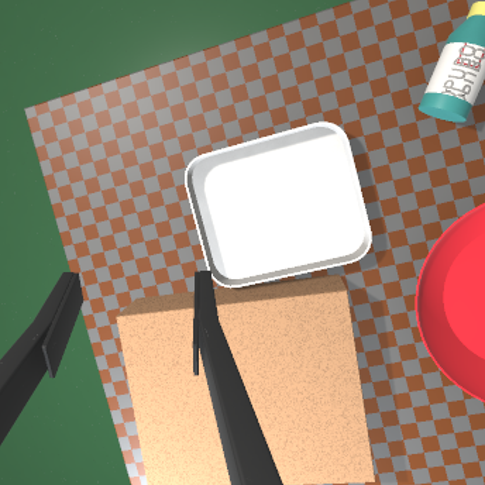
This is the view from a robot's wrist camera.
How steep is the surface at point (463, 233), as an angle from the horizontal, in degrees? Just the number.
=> 32
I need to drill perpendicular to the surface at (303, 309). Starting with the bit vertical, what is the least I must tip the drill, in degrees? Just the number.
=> 0
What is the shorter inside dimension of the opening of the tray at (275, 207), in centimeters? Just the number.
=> 15
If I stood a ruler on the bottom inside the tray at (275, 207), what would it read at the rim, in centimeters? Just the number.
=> 3
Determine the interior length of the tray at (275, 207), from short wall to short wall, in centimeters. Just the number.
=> 18
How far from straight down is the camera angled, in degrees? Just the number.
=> 12
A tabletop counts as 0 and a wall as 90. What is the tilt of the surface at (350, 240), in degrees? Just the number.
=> 0
